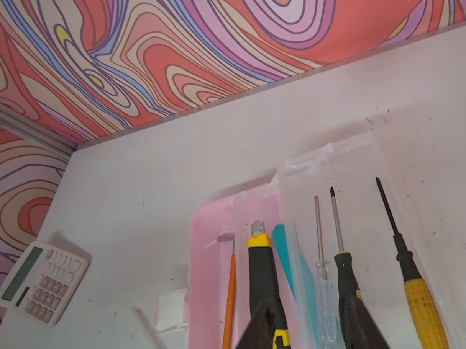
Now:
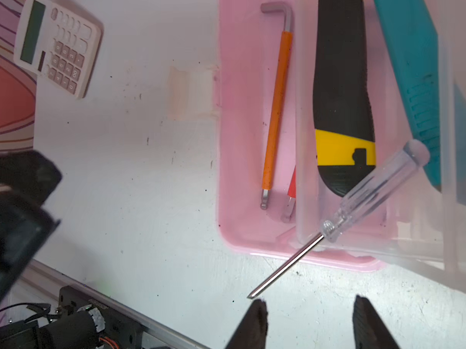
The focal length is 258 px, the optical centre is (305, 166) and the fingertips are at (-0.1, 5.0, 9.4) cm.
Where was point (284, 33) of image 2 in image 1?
[233, 255]
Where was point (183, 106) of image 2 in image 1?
[161, 323]
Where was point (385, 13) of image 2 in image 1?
[282, 258]
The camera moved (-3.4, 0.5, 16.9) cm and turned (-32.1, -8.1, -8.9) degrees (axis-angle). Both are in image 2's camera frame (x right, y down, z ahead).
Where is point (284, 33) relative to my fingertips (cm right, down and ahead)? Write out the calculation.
Same point in image 1: (233, 255)
Lens distortion: small, but non-square pixels can throw off triangulation
Depth ≈ 27.4 cm
Right of the camera ≈ -2.2 cm
Down from the camera ≈ -13.2 cm
From the fingertips = (right, down, depth) − fingertips = (-2.2, -13.2, 27.4) − (-0.1, 5.0, 9.4) = (-2.1, -18.2, 18.0) cm
Between the fingers? no
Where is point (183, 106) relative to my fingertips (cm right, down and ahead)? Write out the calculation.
Same point in image 1: (161, 323)
Lens distortion: small, but non-square pixels can throw off triangulation
Depth ≈ 24.8 cm
Right of the camera ≈ -11.7 cm
Down from the camera ≈ -5.4 cm
From the fingertips = (right, down, depth) − fingertips = (-11.7, -5.4, 24.8) − (-0.1, 5.0, 9.4) = (-11.6, -10.4, 15.4) cm
Between the fingers? no
